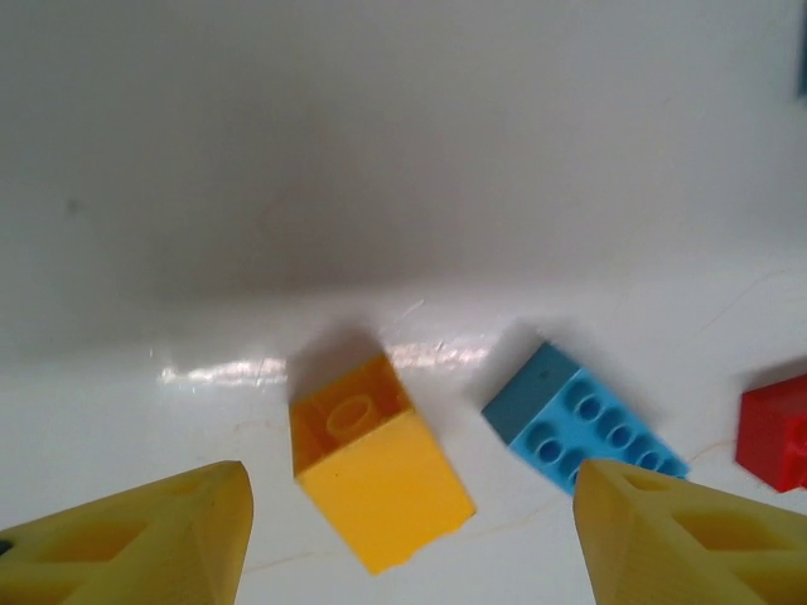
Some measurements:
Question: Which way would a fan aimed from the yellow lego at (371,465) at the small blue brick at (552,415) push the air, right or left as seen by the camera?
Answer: Right

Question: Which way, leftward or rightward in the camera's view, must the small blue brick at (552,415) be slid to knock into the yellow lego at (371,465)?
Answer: Leftward

